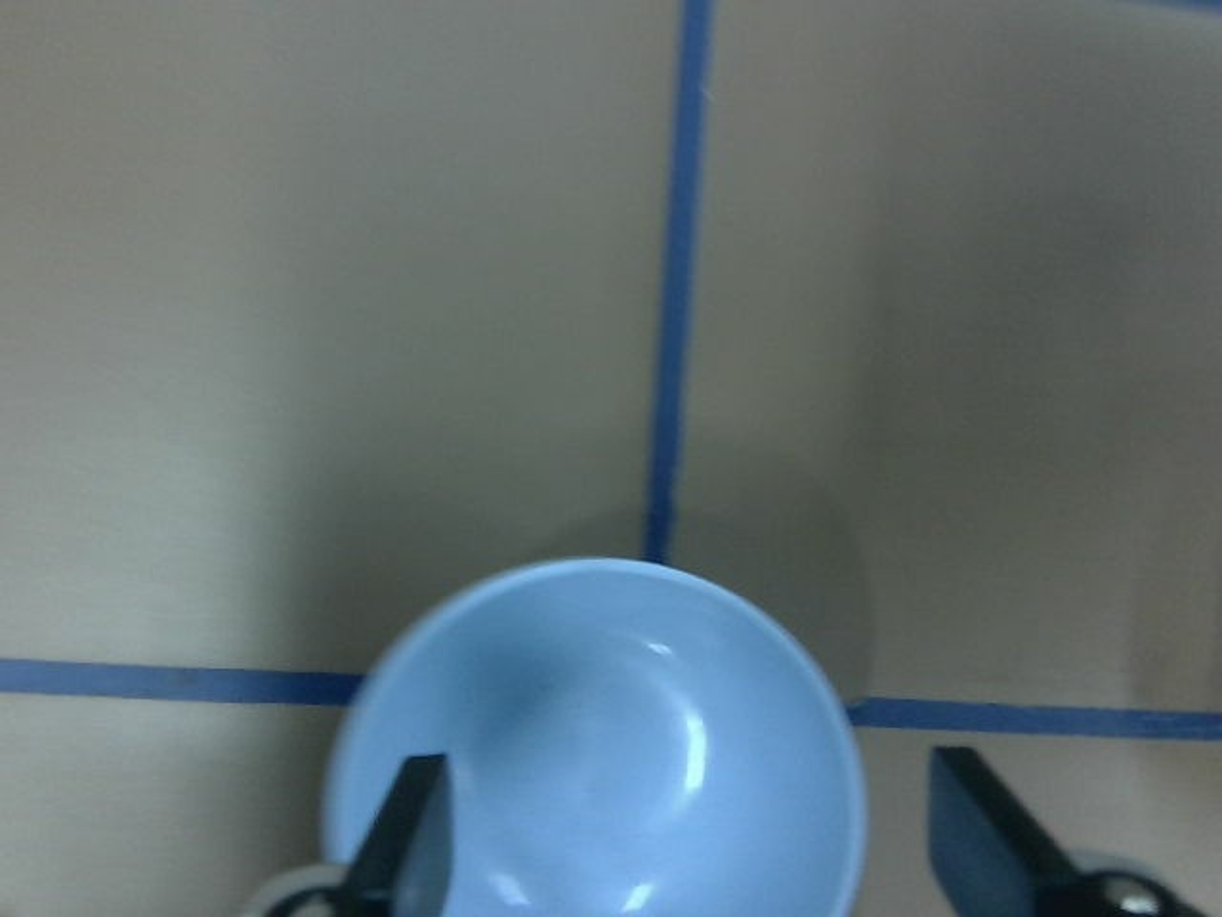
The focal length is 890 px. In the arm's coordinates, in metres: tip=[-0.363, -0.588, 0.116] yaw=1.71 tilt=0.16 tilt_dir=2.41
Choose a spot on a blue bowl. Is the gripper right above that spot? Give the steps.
Blue bowl: at (652, 749)
Where the gripper would land: (615, 646)
Error right in the picture ≈ 0.011 m
Error up in the picture ≈ -0.034 m
Picture right, in the arm's axes = (cos(yaw), sin(yaw)) = (cos(1.71), sin(1.71)) = (-0.139, 0.990)
Picture up, in the arm's axes = (-sin(yaw), cos(yaw)) = (-0.990, -0.139)
Move = error right · picture right + error up · picture up = 0.011 · (-0.139, 0.990) + (-0.034) · (-0.990, -0.139) = (0.032, 0.016) m
Goal = tip + move = (-0.363, -0.588) + (0.032, 0.016) = (-0.331, -0.572) m
Distance to move = √(0.032² + 0.016²) = 0.036 m
Lined up (within 0.02 m)? 0.036 ≥ 0.02, so no
